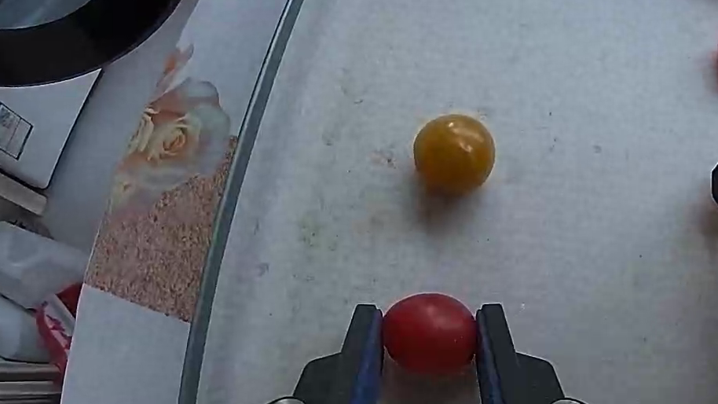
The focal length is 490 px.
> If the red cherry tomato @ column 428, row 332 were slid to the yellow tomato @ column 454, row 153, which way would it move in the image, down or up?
up
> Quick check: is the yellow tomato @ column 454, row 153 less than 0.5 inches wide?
No
